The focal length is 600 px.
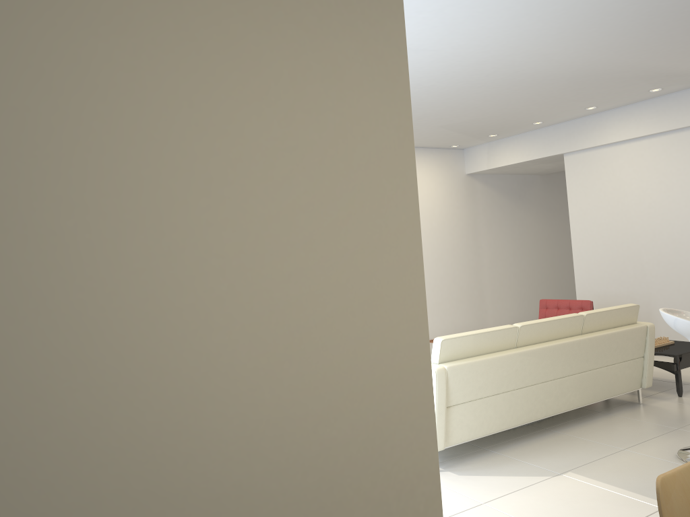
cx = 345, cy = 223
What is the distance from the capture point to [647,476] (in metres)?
3.82

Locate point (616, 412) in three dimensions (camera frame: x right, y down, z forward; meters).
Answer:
(2.39, 1.66, 5.24)

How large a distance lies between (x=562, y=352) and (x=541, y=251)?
21.5 ft

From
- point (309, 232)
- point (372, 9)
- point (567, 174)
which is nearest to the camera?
point (309, 232)

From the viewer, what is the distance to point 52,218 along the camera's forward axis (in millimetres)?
1499

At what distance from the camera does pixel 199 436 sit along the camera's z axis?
165cm

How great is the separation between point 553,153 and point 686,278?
97.5 inches

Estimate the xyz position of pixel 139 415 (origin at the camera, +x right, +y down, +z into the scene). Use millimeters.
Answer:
(-540, 507, 1569)

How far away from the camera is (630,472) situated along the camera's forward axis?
3893 millimetres

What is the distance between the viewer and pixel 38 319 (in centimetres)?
146

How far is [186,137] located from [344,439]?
1.05 meters

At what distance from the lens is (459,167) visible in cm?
1009

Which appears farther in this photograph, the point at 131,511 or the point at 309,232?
the point at 309,232

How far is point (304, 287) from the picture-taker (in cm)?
185

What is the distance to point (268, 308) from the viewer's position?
1.78 meters

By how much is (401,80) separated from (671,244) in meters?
6.44

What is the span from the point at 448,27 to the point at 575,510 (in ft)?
10.9

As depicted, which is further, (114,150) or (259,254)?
(259,254)

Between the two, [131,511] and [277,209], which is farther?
[277,209]

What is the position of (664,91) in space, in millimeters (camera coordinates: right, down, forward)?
(3753, -1552, 7002)

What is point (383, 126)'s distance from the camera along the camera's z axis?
206cm

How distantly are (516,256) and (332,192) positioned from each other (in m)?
9.26

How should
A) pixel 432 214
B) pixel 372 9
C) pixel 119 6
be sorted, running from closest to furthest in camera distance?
pixel 119 6
pixel 372 9
pixel 432 214
